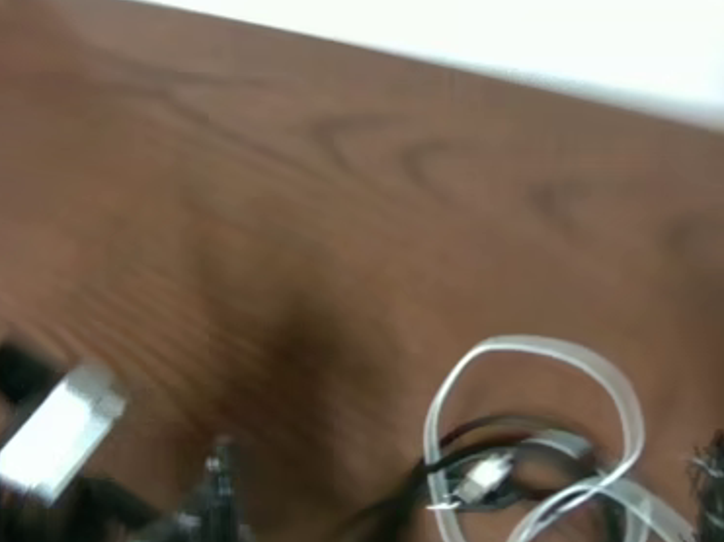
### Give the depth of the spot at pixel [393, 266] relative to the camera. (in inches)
Looks like 17.4 in.

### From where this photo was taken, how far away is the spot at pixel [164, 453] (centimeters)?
42.1 cm, roughly.

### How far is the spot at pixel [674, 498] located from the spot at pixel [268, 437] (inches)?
approx 9.5 in

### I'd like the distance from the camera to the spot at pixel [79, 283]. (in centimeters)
Roughly 52.7 cm from the viewpoint.

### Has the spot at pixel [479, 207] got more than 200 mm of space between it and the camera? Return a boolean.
true

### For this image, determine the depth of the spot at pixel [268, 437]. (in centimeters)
That's 40.4 cm.

